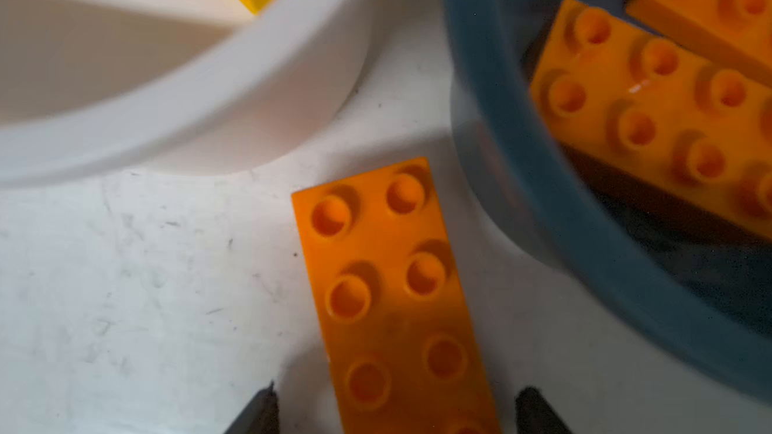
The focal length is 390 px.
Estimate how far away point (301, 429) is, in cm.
9.7
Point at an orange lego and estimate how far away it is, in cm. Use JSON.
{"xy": [661, 119], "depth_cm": 8.7}
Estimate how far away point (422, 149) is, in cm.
10.7
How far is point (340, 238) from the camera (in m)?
0.084
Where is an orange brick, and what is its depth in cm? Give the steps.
Pixel: (419, 416)
Edges: (327, 353), (468, 315)
Size in the image = √((468 − 327)² + (353 − 315)²) = 146 px
Real size ≈ 3.0 cm
Depth = focal length × real size / size in the image = 390 × 3.0 / 146 = 8.0 cm
